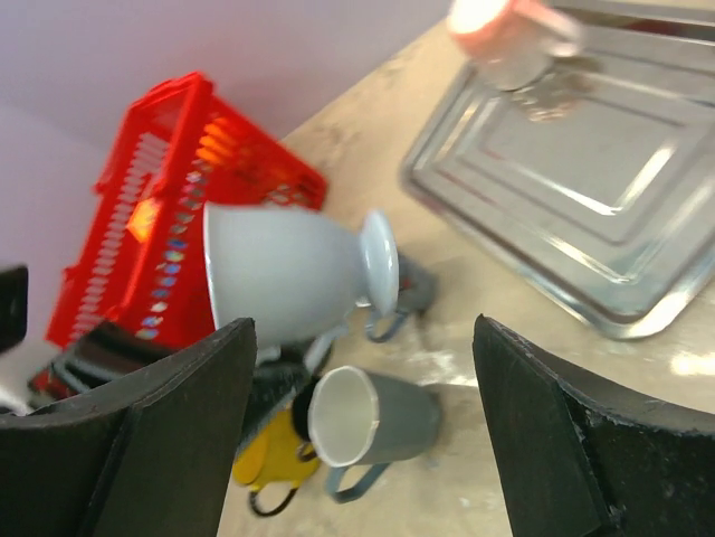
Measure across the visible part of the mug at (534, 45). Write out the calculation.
Real size ≈ 11.6 cm
Edges: (458, 45), (582, 45)
Apparent size = 582 − 458 = 124 px
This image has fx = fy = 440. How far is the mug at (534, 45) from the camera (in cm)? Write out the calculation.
Depth = focal length × real size / apparent size = 440 × 11.6 / 124 = 41.2 cm
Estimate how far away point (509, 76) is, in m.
0.462
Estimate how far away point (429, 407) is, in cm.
42.3
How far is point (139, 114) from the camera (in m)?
0.709
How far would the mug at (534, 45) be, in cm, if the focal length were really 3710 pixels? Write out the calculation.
Depth = focal length × real size / apparent size = 3710 × 11.6 / 124 = 347.1 cm
